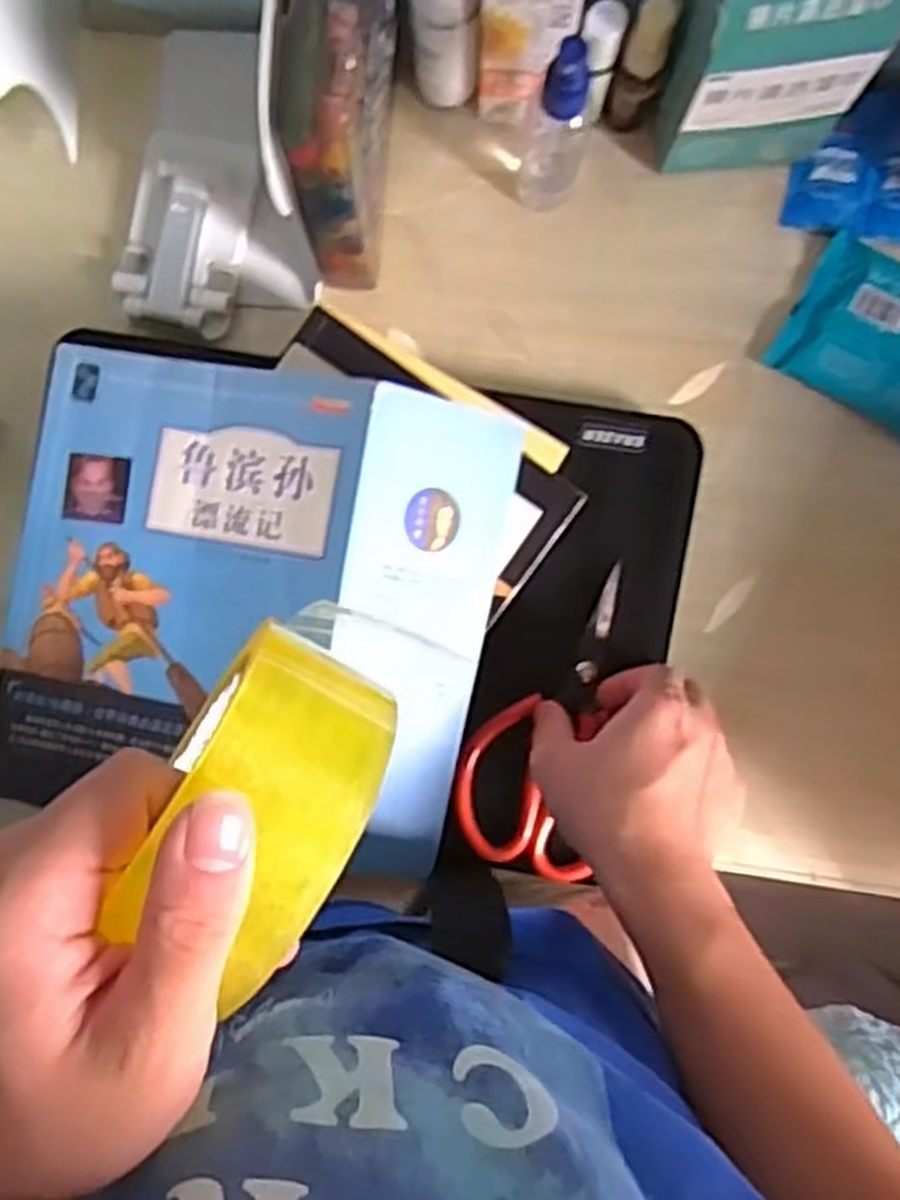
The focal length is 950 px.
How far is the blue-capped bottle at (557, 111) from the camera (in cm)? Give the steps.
Edges: (578, 33), (538, 209)
Physical size ≈ 8.8 cm
Size in the image = √((578 − 538)² + (209 − 33)²) = 180 px
Depth = focal length × physical size ÷ size in the image = 950 × 8.8 ÷ 180 = 46.4 cm
